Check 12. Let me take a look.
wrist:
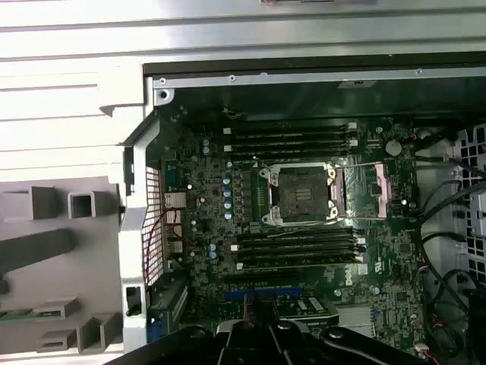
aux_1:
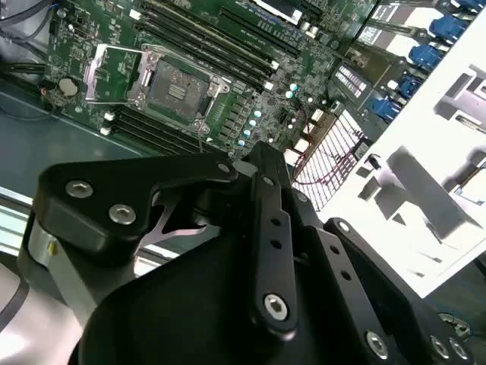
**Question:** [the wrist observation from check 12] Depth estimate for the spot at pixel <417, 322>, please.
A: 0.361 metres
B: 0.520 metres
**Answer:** A

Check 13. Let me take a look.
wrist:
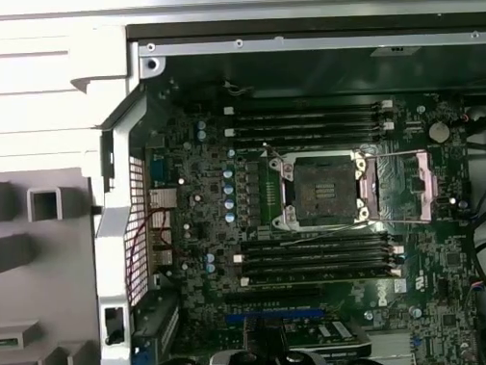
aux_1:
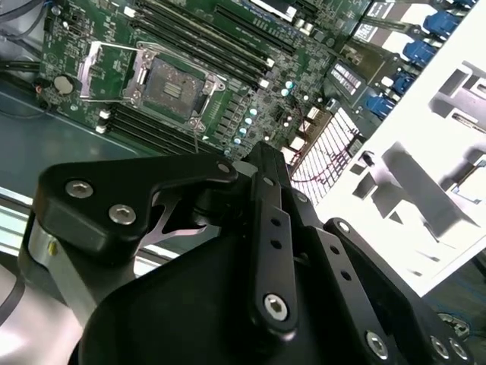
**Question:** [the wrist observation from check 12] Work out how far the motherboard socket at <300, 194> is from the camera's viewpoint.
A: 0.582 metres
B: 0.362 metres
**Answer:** B

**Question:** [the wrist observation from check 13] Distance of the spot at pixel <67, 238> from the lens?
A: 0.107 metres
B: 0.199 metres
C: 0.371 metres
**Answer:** C

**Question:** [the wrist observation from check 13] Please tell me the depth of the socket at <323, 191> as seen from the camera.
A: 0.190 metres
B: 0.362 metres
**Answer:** B

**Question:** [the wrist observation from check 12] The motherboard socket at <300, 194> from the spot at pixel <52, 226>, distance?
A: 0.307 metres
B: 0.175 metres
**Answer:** A

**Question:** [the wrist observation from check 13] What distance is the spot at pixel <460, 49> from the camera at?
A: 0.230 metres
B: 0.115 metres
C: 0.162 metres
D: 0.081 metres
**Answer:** A

